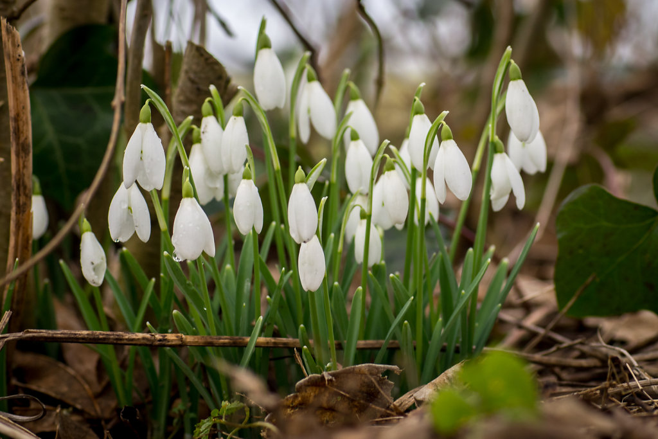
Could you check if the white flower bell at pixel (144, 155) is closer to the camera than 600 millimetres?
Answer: yep
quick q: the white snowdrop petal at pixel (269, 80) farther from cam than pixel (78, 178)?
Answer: nope
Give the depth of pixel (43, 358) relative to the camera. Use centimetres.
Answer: 28.9 centimetres
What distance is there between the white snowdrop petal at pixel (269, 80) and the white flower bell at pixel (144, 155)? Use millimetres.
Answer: 54 millimetres
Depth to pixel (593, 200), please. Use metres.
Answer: 0.292 metres
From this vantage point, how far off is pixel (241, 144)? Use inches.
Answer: 9.4 inches
